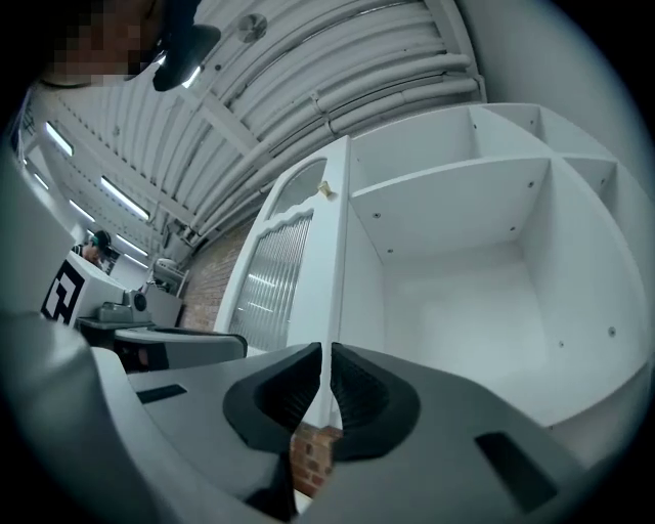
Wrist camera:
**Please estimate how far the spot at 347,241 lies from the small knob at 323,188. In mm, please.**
112 mm

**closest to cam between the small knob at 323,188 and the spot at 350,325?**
The spot at 350,325

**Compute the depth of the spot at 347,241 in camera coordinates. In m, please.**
0.233 m

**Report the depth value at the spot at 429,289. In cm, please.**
34.3 cm

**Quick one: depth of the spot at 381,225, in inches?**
12.9 in

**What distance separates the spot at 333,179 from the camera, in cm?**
29.9 cm

